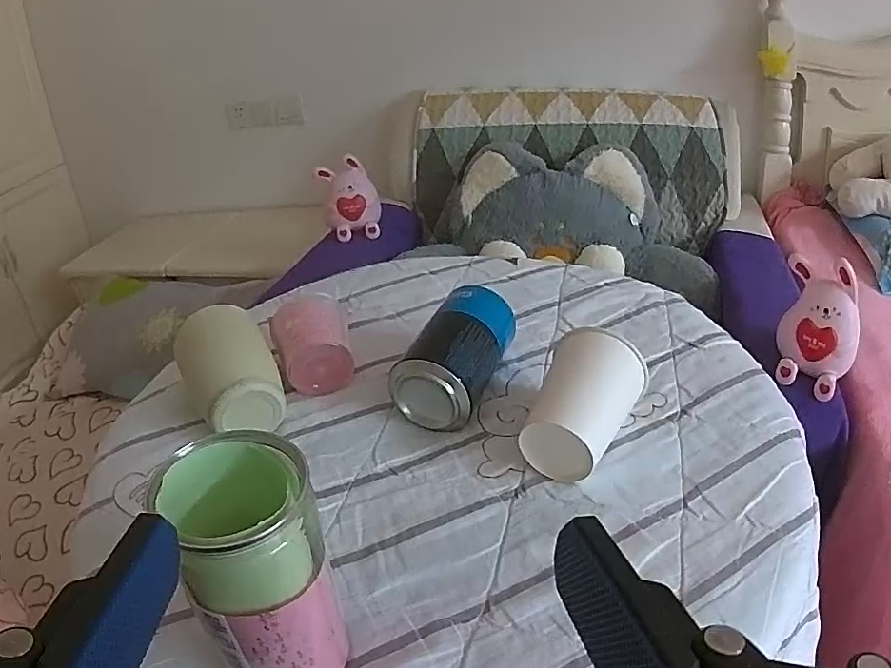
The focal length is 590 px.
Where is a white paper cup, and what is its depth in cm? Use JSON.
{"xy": [583, 402], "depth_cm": 34.4}
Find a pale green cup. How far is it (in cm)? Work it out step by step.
Location: (228, 367)
Endpoints: (185, 390), (273, 355)
Span in the image = sqrt((273 - 185)^2 + (390 - 355)^2) = 95 px
Real span ≈ 7.4 cm
Depth = focal length * real span / span in the image = 590 * 7.4 / 95 = 46.0 cm
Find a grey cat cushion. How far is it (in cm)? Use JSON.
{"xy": [557, 206], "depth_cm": 99.4}
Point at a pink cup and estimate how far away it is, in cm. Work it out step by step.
Location: (311, 343)
Endpoints: (300, 298), (324, 394)
Span in the image = sqrt((324 - 300)^2 + (394 - 298)^2) = 99 px
Real span ≈ 8.5 cm
Depth = focal length * real span / span in the image = 590 * 8.5 / 99 = 50.7 cm
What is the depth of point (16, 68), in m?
1.641
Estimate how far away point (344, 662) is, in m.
0.274
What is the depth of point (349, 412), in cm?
45.7
